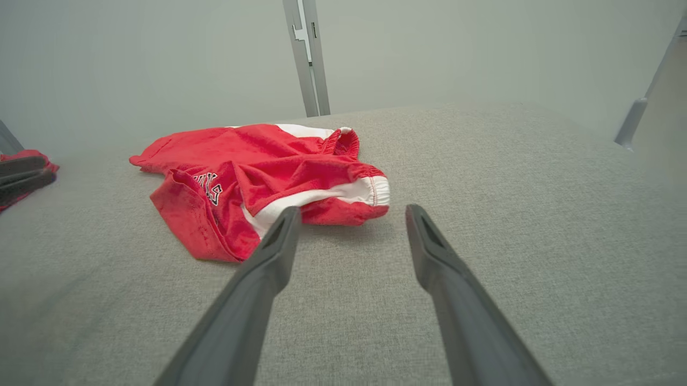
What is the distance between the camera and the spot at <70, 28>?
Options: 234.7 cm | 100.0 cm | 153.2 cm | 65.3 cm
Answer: 65.3 cm
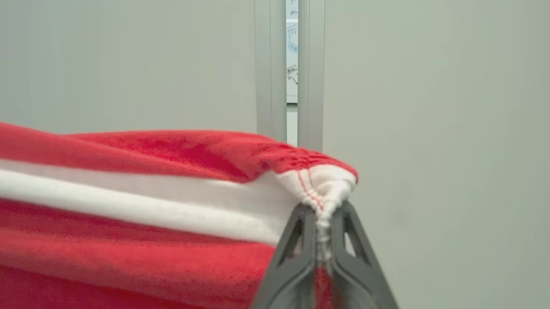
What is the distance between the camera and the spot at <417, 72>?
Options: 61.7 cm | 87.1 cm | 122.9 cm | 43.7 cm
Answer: 43.7 cm
